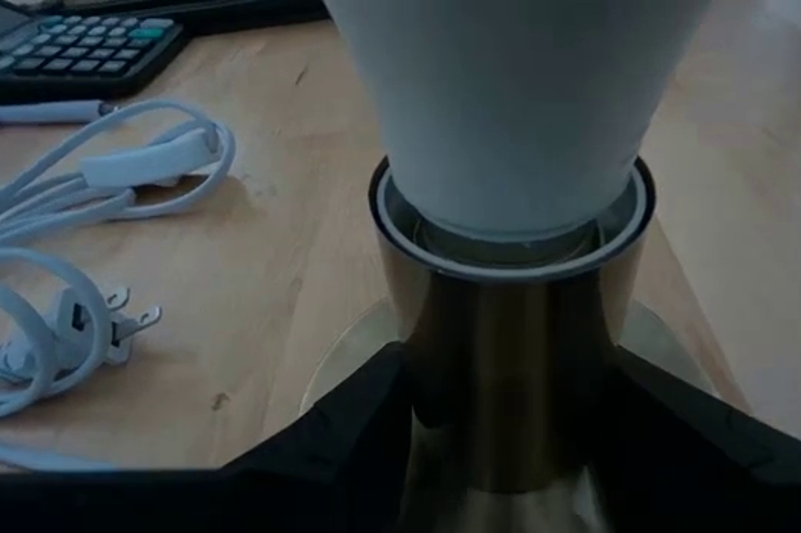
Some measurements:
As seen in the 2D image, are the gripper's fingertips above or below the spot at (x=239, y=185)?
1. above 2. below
2
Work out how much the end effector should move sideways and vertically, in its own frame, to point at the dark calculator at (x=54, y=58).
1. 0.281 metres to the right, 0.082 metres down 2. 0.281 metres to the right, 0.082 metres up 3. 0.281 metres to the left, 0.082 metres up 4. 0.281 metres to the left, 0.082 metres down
3
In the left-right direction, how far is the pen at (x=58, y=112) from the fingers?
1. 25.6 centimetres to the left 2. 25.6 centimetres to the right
1
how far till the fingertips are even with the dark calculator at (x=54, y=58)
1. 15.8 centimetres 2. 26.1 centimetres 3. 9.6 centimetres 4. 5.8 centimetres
2
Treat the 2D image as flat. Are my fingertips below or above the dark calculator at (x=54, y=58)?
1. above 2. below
2
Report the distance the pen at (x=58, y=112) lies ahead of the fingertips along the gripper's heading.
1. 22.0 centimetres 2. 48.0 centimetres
1
